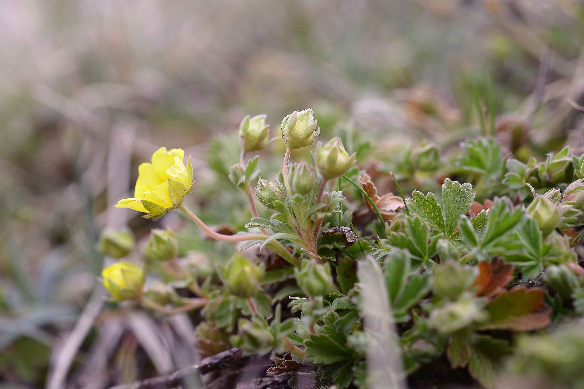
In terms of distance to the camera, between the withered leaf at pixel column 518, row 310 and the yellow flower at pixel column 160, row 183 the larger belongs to the yellow flower.
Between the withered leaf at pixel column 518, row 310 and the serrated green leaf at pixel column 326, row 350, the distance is 3 centimetres.
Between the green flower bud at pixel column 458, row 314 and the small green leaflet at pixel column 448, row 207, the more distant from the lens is the small green leaflet.
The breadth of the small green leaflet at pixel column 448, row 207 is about 1 centimetre.
